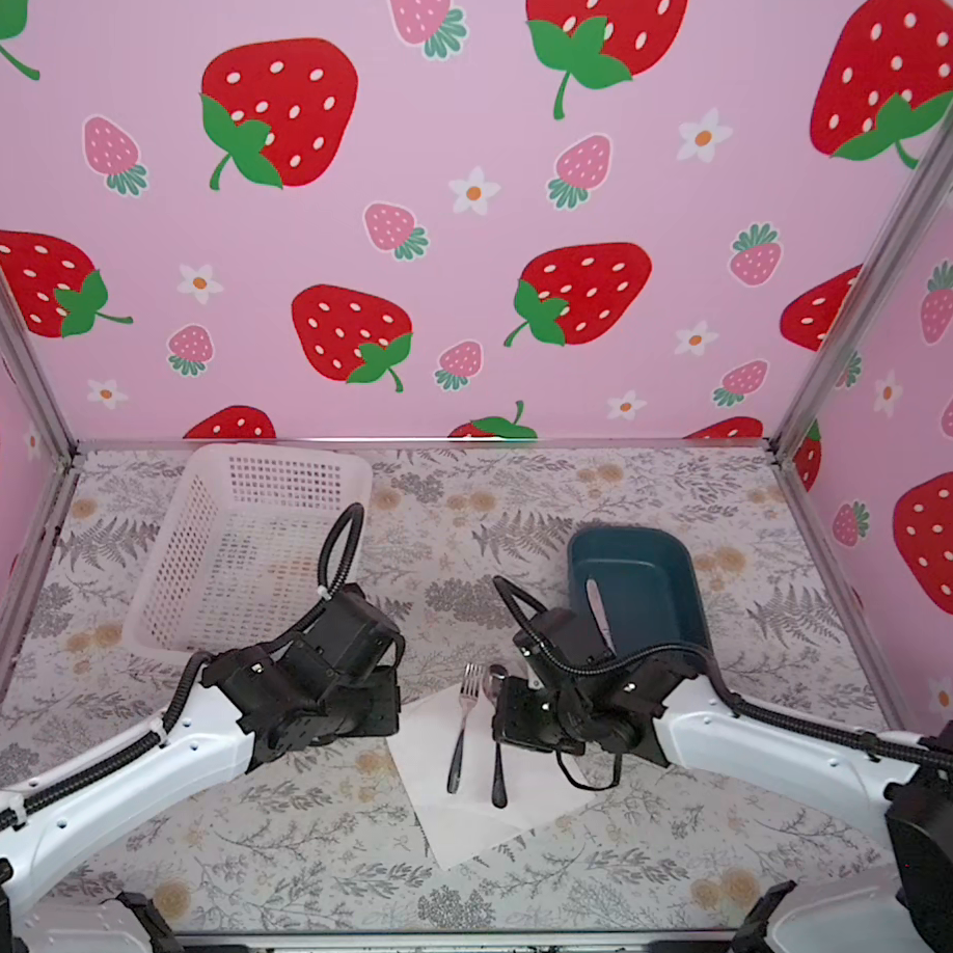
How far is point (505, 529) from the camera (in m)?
1.141
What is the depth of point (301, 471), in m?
1.106
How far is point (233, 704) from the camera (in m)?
0.547
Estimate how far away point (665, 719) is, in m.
0.596
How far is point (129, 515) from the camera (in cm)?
115.4
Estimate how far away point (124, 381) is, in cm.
118.4
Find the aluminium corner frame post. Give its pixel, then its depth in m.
(55, 390), 1.194 m
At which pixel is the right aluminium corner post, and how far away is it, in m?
(889, 298), 1.036 m
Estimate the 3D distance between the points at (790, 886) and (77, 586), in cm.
91.7
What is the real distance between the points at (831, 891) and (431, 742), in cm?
43.8
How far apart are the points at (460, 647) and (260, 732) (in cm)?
49.8
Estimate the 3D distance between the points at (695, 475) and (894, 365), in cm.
30.1
